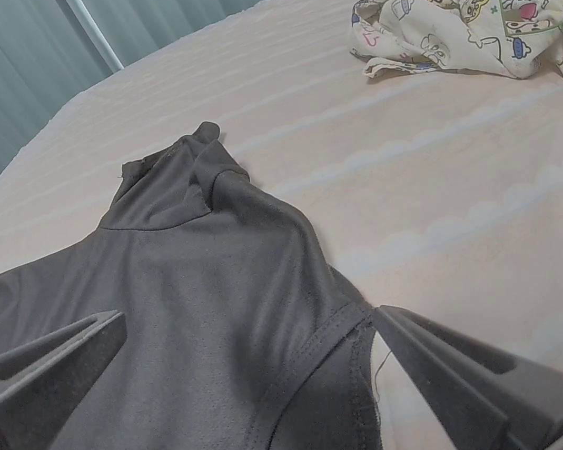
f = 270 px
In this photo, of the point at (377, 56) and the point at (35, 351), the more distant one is the point at (377, 56).
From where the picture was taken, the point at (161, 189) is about 0.245 meters away.
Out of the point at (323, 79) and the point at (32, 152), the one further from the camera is the point at (32, 152).
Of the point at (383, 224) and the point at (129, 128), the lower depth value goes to the point at (383, 224).
